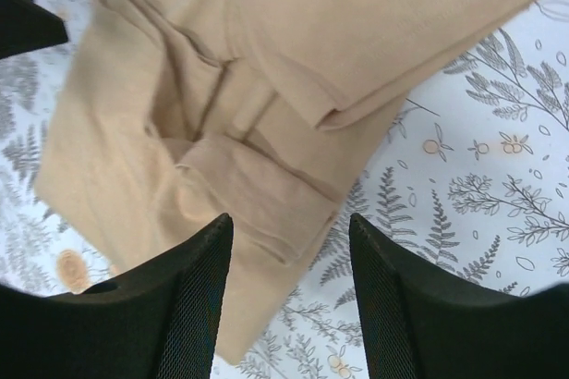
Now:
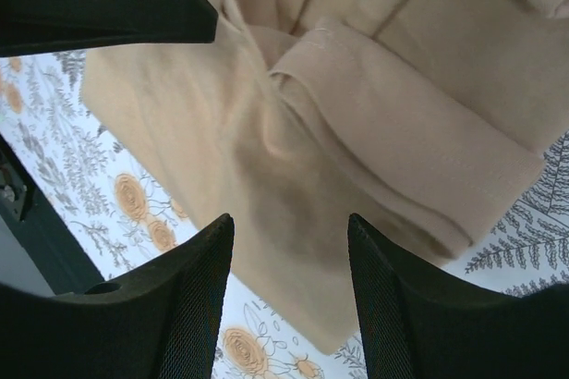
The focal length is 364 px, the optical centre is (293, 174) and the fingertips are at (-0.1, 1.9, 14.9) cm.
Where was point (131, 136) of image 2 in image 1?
[77, 215]
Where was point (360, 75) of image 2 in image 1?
[232, 163]
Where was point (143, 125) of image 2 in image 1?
[88, 206]
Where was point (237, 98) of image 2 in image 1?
[161, 182]
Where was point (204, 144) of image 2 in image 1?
[137, 216]
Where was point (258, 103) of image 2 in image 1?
[175, 185]
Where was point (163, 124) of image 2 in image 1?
[105, 204]
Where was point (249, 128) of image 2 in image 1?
[169, 201]
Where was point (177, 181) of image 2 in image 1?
[116, 247]
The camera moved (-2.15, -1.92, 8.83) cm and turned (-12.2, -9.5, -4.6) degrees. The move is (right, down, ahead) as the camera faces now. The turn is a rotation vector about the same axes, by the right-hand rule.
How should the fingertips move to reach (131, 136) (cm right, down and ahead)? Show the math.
Match in image 1: (77, 215)
Lens distortion: small
Without the rotation = (77, 215) rotated by (12.2, 9.5, 4.6) degrees = (152, 123)
Disparity in x = 152 - 131 = 21 px
Pixels from centre = 152 - 293 = -141 px
Depth = (focal length * move right - pixels from centre * move ahead) / disparity = (364 * (-2.15) - (-141) * 8.83) / 21 = (-782.6 - (-1245.03)) / 21 = 462.43 / 21 = 22.0 cm
Right of the camera = (x - centre x) * depth / focal length = (131 - 293) * 22.0 / 364 = -9.8 cm
Down from the camera = (y - centre y) * depth / focal length = (136 - 174) * 22.0 / 364 = -2.3 cm
Offset = (right, down, depth) - fingertips = (-9.8, -2.3, 22.0) - (-0.1, 1.9, 14.9) = (-9.7, -4.2, 7.1) cm
Between the fingers? no
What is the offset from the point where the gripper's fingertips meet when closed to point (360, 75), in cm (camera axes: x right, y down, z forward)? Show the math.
Match in image 1: (232, 163)
Lens distortion: small
Without the rotation = (232, 163) rotated by (12.2, 9.5, 4.6) degrees = (296, 82)
Disparity in x = 296 - 360 = -64 px
Pixels from centre = 296 - 293 = 3 px
Depth = (focal length * move right - pixels from centre * move ahead) / disparity = (364 * (-2.15) - 3 * 8.83) / (-64) = (-782.6 - 26.49) / (-64) = -809.09 / (-64) = 12.6 cm
Right of the camera = (x - centre x) * depth / focal length = (360 - 293) * 12.6 / 364 = 2.3 cm
Down from the camera = (y - centre y) * depth / focal length = (75 - 174) * 12.6 / 364 = -3.4 cm
Offset = (right, down, depth) - fingertips = (2.3, -3.4, 12.6) - (-0.1, 1.9, 14.9) = (2.4, -5.3, -2.3) cm
Between the fingers? no
